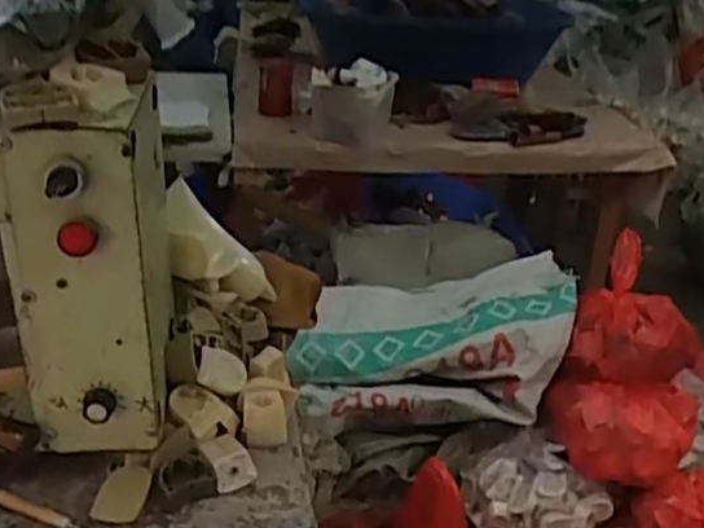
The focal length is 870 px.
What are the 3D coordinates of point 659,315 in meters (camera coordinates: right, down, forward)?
(0.470, 0.078, 1.350)

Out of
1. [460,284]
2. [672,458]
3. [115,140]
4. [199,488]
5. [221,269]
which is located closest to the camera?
[115,140]

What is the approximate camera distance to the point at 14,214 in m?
0.631

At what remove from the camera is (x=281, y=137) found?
1567mm

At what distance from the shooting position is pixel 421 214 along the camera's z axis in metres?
2.574

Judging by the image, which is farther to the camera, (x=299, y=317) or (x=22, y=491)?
(x=299, y=317)

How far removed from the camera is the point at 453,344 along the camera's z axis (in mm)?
1308

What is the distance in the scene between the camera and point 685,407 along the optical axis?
134.9 centimetres

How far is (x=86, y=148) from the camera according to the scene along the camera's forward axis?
0.615 m

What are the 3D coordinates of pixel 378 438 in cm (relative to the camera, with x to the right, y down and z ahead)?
(4.0, 26.5, 133.0)

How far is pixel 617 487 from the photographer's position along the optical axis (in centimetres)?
131.7

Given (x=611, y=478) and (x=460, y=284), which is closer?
(x=611, y=478)

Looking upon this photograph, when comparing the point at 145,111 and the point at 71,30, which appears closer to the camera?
the point at 71,30

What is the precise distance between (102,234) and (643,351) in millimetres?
935

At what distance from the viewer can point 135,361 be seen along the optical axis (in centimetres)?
69.6

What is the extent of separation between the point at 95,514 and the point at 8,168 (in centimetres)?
29.1

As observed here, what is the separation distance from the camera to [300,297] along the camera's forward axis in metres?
1.006

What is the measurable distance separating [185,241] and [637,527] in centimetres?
79.4

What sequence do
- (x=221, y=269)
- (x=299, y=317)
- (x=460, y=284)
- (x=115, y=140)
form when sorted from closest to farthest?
(x=115, y=140), (x=221, y=269), (x=299, y=317), (x=460, y=284)

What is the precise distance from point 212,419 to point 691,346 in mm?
885

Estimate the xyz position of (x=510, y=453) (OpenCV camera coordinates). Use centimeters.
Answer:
(24.3, 29.1, 134.4)

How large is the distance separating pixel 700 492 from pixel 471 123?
0.823 metres

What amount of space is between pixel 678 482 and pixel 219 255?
821mm
